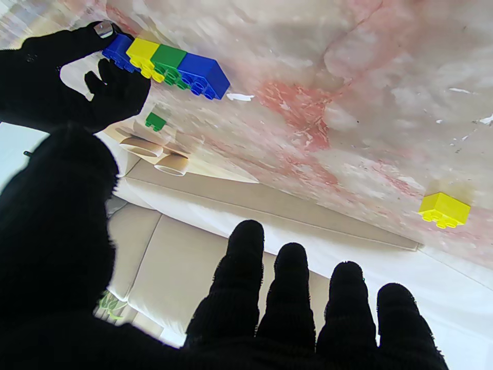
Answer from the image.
Operator: Edge to edge, how wide is the blue brick at (x=203, y=75)?
a) 45 mm
b) 27 mm
Robot: a) 45 mm
Operator: What's farther from the viewpoint: the yellow brick at (x=442, y=209) or the blue brick at (x=203, y=75)?
a) the yellow brick
b) the blue brick
Robot: a) the yellow brick
Operator: What distance separates the green brick at (x=168, y=55) from the camera?
a) 114 mm
b) 54 mm
c) 243 mm
d) 517 mm
Robot: c) 243 mm
